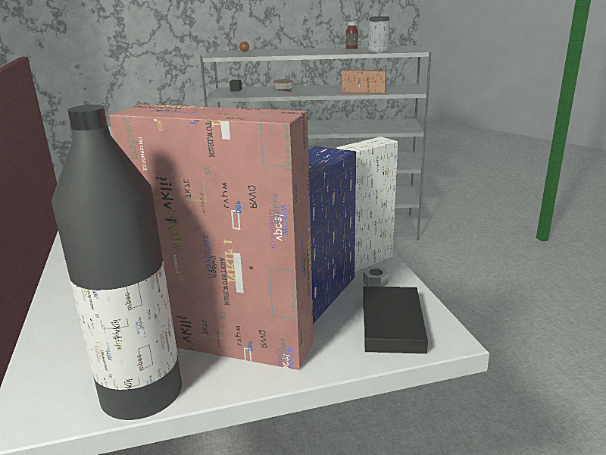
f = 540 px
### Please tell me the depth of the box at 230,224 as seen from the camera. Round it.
22 inches or so.

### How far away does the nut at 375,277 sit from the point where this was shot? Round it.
30 inches from the camera.

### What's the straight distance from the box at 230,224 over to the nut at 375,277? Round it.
About 11 inches apart.

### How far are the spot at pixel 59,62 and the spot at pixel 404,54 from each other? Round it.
65 inches

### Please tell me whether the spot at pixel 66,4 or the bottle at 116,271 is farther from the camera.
The spot at pixel 66,4 is more distant.

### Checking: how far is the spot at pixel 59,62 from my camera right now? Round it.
I'd estimate 101 inches.

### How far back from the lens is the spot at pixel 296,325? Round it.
Estimated at 23 inches.

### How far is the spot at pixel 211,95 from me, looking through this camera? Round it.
The depth is 88 inches.

